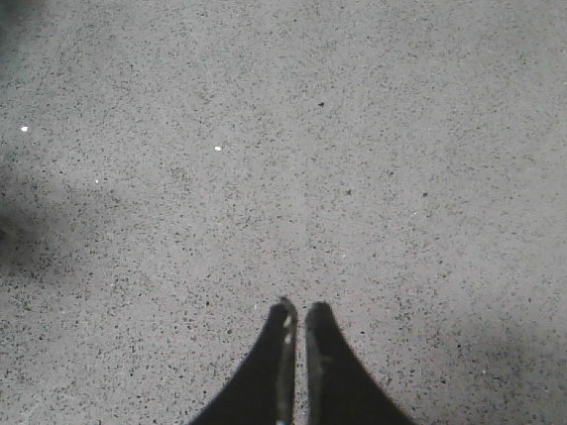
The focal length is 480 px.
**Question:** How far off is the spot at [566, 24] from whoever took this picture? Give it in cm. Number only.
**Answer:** 45

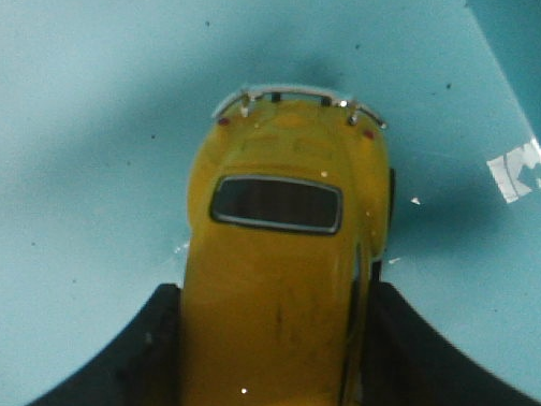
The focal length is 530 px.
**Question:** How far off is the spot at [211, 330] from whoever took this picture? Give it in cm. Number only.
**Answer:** 10

